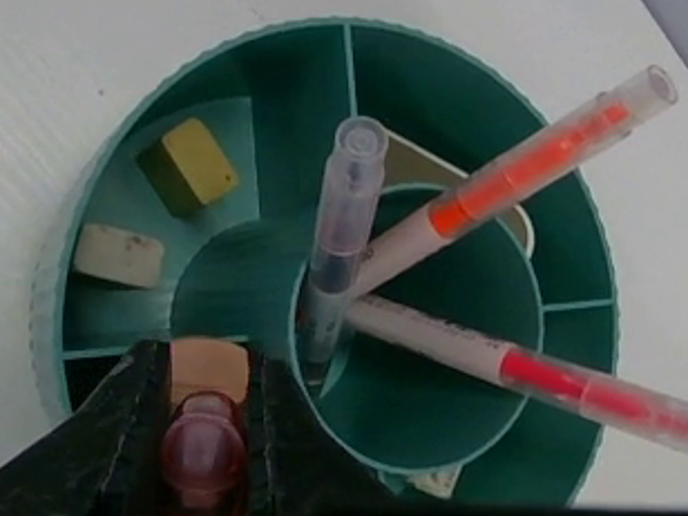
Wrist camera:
The pale eraser near (121, 253) — depth?
Answer:
7.8 in
How far is the yellow eraser near (195, 161) located from the round teal organiser near (566, 228)?
Answer:
4.0 in
Measure how far the dark pen near (342, 213) and the stubby pink marker near (204, 492) are from each other.
Answer:
2.2 in
What's the distance to the round teal organiser near (566, 228) from the camera position?
Answer:
9.7 in
what's the real distance the point at (400, 88) to the point at (488, 342)
Answer:
3.0 in
Depth of the dark pen near (342, 213) from the viewer?
Answer:
6.0 in
Guess how far the point at (74, 244) is from the lens.
Answer:
7.6 in
The yellow eraser near (195, 161) is how far from the camera?
Answer:
9.1 in
